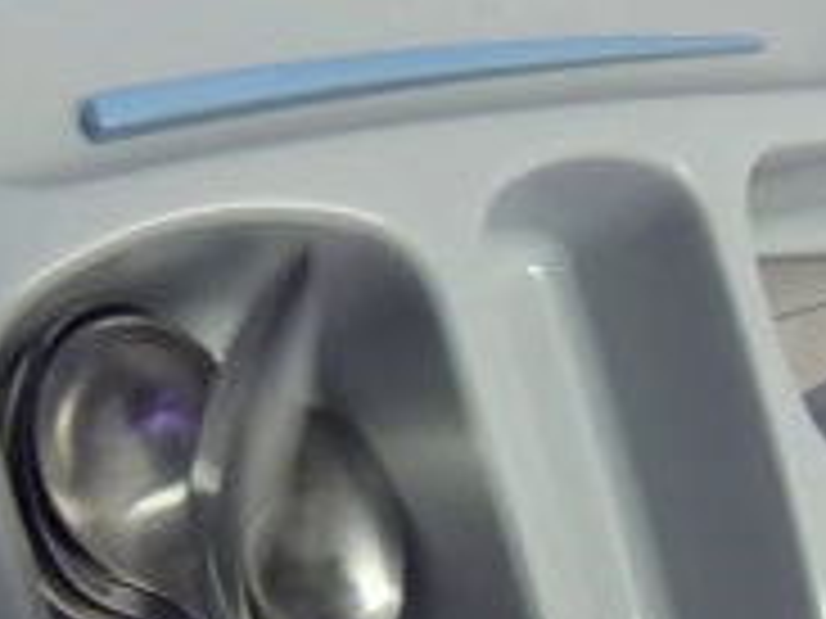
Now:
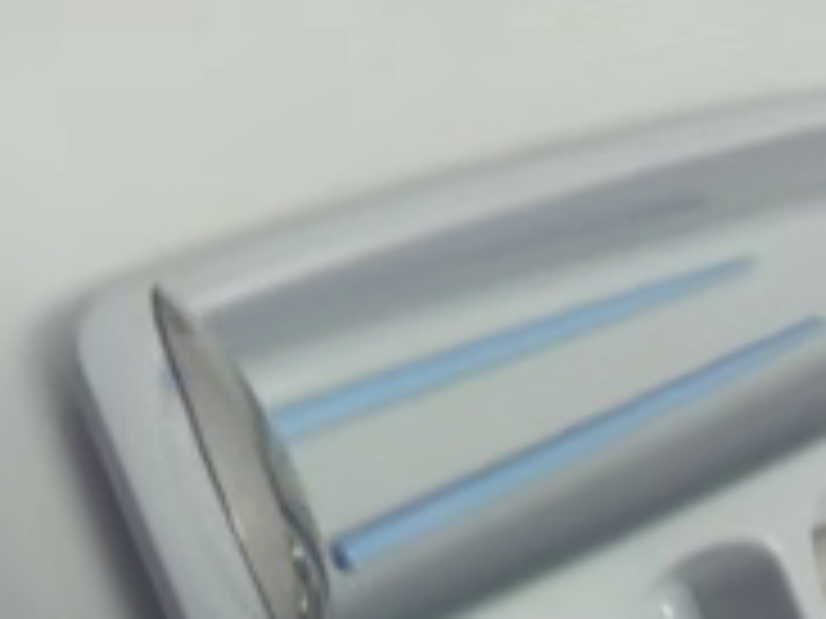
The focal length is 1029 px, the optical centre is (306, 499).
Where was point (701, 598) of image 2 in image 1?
[584, 263]
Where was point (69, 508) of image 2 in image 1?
out of view
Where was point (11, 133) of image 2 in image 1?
out of view
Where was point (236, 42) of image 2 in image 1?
out of view
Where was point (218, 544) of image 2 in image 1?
out of view
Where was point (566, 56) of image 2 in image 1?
out of view
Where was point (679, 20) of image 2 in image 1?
out of view
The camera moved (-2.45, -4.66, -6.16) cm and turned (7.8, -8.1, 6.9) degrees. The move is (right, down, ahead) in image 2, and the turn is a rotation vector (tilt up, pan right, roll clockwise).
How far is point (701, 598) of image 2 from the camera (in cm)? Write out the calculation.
In image 1: (584, 263)
Lens distortion: too large to triangulate
Depth ≈ 22.1 cm
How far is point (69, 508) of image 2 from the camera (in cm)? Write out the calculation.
In image 1: out of view, so can't triangulate
Depth ≈ 21.2 cm
